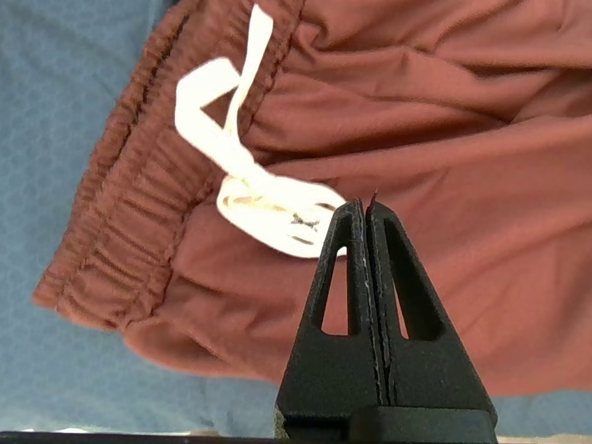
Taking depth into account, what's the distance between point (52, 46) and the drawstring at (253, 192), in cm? 12.5
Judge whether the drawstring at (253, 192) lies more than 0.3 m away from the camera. no
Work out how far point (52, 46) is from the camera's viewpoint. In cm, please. 19.2
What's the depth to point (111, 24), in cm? 19.1
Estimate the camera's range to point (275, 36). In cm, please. 17.8
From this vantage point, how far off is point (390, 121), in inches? 7.3
